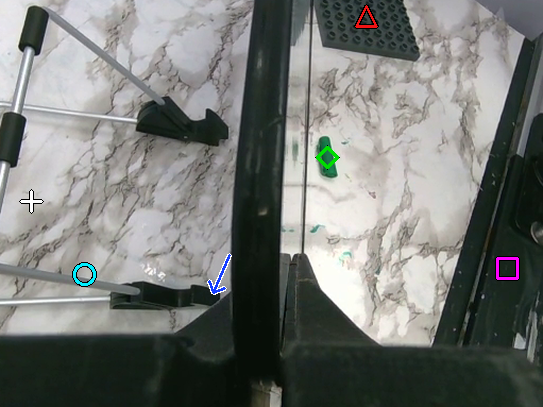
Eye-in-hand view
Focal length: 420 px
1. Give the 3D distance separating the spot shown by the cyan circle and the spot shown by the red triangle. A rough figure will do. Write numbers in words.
Forty-two centimetres
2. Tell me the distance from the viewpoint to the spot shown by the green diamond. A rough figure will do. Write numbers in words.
Forty centimetres
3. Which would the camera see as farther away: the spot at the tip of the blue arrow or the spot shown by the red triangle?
The spot shown by the red triangle
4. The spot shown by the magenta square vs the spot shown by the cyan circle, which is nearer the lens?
The spot shown by the cyan circle
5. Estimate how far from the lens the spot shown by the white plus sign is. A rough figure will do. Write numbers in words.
Thirty-one centimetres
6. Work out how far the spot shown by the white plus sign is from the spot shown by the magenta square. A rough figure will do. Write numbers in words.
Forty-four centimetres
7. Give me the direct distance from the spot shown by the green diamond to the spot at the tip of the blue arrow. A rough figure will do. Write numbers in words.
Seventeen centimetres
